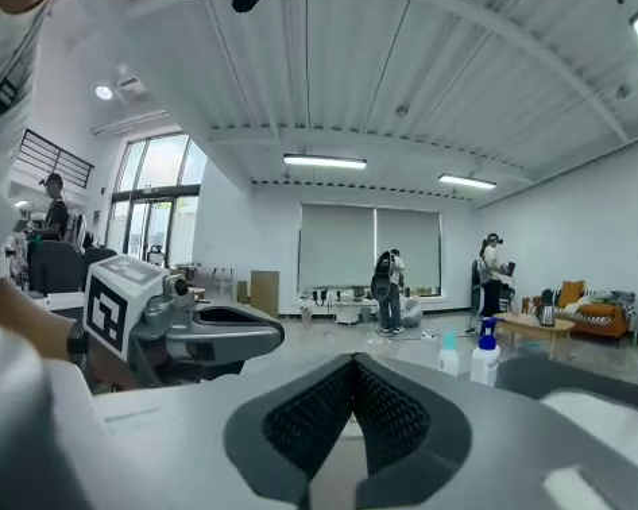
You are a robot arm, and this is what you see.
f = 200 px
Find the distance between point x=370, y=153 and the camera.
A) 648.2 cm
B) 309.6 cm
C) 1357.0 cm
B
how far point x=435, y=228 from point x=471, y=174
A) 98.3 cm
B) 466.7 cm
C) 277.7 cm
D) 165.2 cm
D
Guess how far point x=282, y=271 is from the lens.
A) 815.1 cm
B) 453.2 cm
B
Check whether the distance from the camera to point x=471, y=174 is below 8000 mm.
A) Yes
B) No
A
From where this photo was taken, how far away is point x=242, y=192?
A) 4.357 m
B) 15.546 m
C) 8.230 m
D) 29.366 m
A
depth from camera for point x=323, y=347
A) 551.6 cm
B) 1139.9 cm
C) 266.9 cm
C
